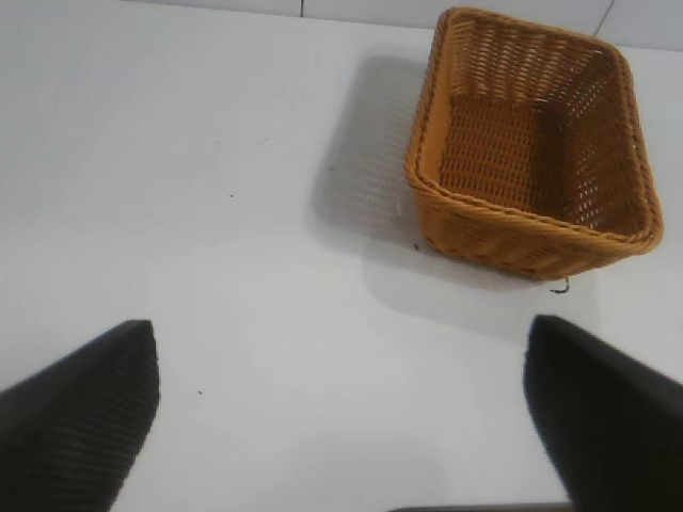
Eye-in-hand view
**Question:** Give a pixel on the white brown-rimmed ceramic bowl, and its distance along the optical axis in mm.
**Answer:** I can't see the white brown-rimmed ceramic bowl here.

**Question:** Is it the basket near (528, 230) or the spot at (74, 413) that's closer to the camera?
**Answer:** The spot at (74, 413), by the look of it.

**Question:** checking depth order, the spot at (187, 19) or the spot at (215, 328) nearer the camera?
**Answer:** Closer: the spot at (215, 328)

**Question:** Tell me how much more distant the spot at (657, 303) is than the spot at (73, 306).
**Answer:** The gap is 80 millimeters.

